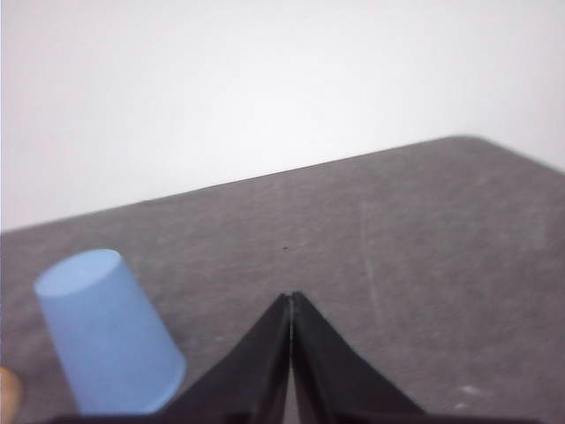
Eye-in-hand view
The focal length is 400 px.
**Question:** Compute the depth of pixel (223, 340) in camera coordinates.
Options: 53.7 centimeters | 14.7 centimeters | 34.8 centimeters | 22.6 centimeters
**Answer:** 34.8 centimeters

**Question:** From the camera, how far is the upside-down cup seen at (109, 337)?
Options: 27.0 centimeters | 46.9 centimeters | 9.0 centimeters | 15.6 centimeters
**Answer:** 27.0 centimeters

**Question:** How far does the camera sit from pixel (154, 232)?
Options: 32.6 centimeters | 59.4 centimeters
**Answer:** 59.4 centimeters

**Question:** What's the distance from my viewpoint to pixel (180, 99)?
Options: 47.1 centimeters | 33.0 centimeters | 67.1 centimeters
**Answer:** 67.1 centimeters

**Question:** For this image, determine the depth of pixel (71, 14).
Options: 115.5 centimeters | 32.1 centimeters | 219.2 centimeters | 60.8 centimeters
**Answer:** 60.8 centimeters

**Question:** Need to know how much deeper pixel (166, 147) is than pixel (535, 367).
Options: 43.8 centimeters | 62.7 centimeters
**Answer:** 43.8 centimeters

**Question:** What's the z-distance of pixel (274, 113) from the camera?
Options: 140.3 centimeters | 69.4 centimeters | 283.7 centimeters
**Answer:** 69.4 centimeters

